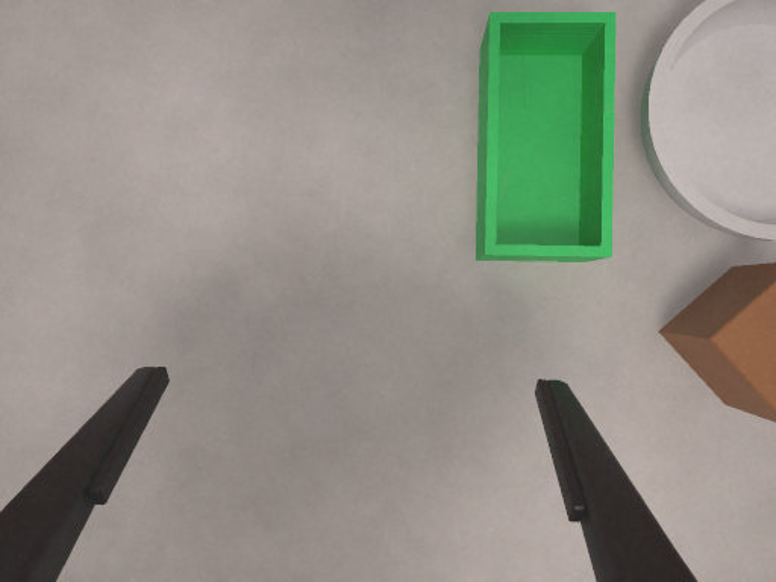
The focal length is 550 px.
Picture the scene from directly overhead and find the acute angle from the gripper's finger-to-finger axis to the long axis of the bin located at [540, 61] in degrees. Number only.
89

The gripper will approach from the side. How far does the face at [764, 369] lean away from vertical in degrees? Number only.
90

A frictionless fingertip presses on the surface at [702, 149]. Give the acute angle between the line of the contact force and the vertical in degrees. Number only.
0

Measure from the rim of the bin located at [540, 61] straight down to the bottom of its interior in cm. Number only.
2

